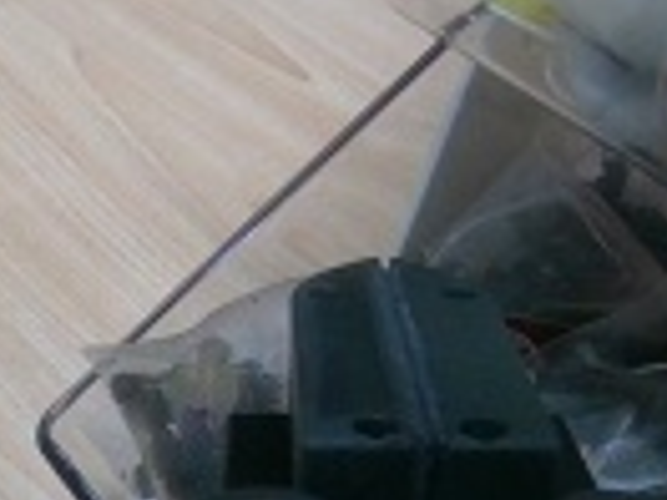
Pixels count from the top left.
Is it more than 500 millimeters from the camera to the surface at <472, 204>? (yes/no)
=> no
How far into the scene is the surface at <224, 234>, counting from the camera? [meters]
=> roughly 0.30 meters
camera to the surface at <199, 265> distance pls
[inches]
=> roughly 11 inches
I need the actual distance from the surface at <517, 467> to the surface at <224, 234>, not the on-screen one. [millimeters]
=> roughly 225 millimeters
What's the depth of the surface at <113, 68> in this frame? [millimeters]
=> roughly 351 millimeters
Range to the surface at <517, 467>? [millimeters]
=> roughly 80 millimeters
